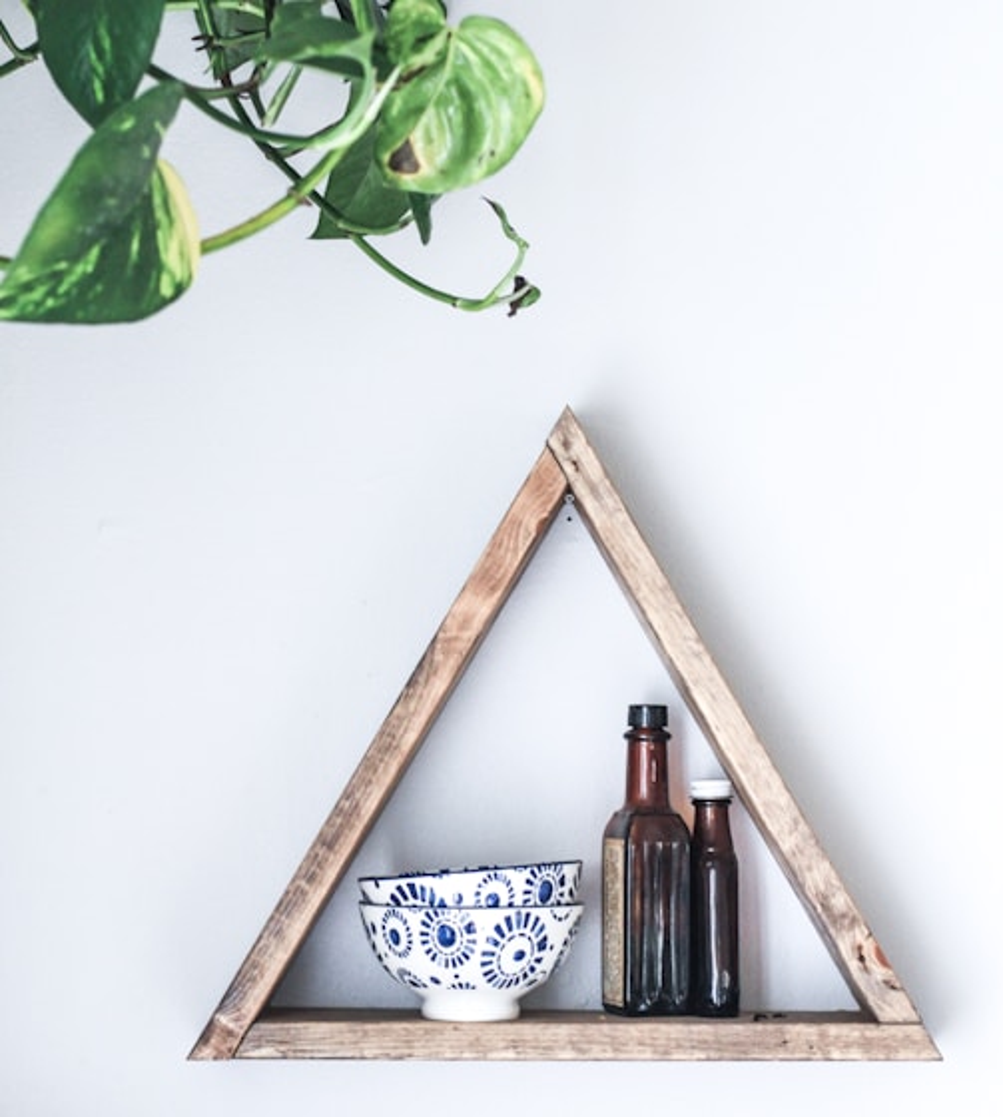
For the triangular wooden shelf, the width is 0.34m.
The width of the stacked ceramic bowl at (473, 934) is 0.11m.
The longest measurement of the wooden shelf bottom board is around 0.37m.
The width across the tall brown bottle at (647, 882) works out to 0.05m.
